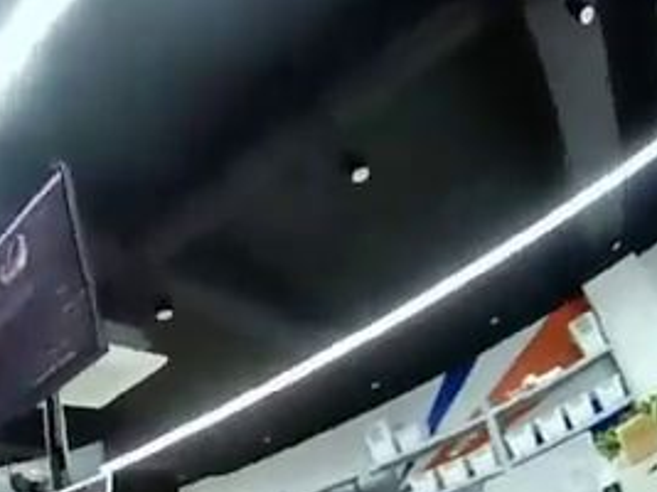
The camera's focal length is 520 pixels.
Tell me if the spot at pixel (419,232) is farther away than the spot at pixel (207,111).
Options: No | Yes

Yes

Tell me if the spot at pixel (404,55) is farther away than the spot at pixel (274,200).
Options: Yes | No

No

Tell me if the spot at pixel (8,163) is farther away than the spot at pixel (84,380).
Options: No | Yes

No

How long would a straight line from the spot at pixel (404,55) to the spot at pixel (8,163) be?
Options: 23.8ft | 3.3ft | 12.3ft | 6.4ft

6.4ft

